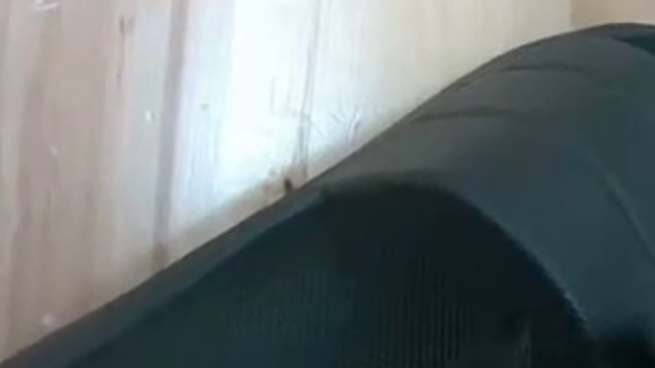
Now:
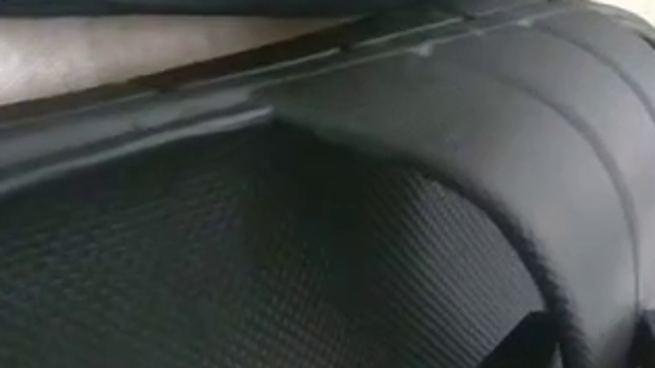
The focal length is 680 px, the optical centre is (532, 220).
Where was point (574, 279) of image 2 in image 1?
moved
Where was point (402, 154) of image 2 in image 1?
moved
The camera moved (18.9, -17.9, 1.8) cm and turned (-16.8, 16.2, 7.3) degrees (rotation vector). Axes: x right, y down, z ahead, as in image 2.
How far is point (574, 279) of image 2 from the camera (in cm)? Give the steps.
Same point in image 1: it moved, so can't triangulate
Depth by eye ≈ 9.0 cm
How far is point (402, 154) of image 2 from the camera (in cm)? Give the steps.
Same point in image 1: it moved, so can't triangulate
Depth by eye ≈ 8.9 cm
